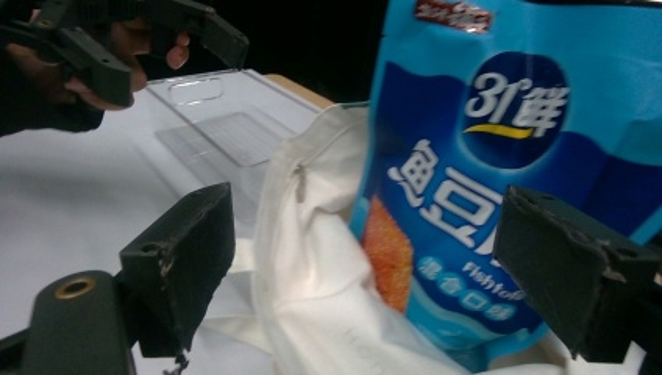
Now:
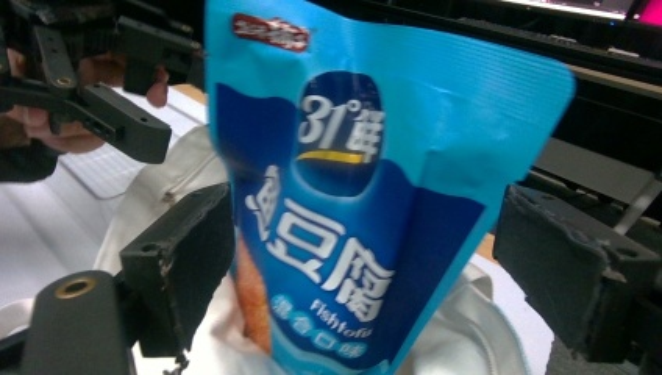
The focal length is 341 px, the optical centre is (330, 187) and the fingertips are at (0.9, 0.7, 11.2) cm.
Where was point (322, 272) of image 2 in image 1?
[476, 238]
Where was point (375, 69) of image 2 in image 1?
[557, 49]
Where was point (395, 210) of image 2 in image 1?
[573, 179]
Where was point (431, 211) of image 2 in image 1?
[621, 182]
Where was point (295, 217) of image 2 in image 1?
[456, 186]
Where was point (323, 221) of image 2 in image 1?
[483, 190]
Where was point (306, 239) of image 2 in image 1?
[463, 207]
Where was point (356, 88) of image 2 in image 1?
[529, 68]
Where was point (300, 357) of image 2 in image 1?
[441, 316]
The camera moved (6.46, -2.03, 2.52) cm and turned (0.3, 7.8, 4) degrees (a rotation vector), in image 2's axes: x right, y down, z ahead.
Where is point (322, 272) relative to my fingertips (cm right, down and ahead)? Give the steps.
Same point in image 1: (476, 238)
Lens distortion: small
With the camera's turn undone = (476, 238) rotated by (-0.3, -7.8, -4) degrees = (427, 229)
Shift in x = 427 - 322 = 105 px
Pixels from centre = 427 - 330 = 97 px
Depth = (focal length * move right - pixels from centre * move ahead) / shift = (341 * 6.46 - 97 * 2.52) / 105 = (2202.86 - 244.44) / 105 = 1958.42 / 105 = 18.7 cm
Right of the camera = (x - centre x) * depth / focal length = (322 - 330) * 18.7 / 341 = -0.4 cm
Down from the camera = (y - centre y) * depth / focal length = (272 - 187) * 18.7 / 341 = 4.7 cm
From the fingertips = (right, down, depth) - fingertips = (-0.4, 4.7, 18.7) - (0.9, 0.7, 11.2) = (-1.3, 4.0, 7.5) cm
Is that point where the fingertips would close? no
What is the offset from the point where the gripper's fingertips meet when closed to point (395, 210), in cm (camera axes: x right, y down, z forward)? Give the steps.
Same point in image 1: (573, 179)
Lens distortion: small
With the camera's turn undone = (573, 179) rotated by (-0.3, -7.8, -4) degrees = (508, 167)
Shift in x = 508 - 395 = 113 px
Pixels from centre = 508 - 330 = 178 px
Depth = (focal length * move right - pixels from centre * move ahead) / shift = (341 * 6.46 - 178 * 2.52) / 113 = (2202.86 - 448.56) / 113 = 1754.3 / 113 = 15.5 cm
Right of the camera = (x - centre x) * depth / focal length = (395 - 330) * 15.5 / 341 = 3.0 cm
Down from the camera = (y - centre y) * depth / focal length = (210 - 187) * 15.5 / 341 = 1.0 cm
From the fingertips = (right, down, depth) - fingertips = (3.0, 1.0, 15.5) - (0.9, 0.7, 11.2) = (2.1, 0.3, 4.3) cm
Is that point where the fingertips would close? no
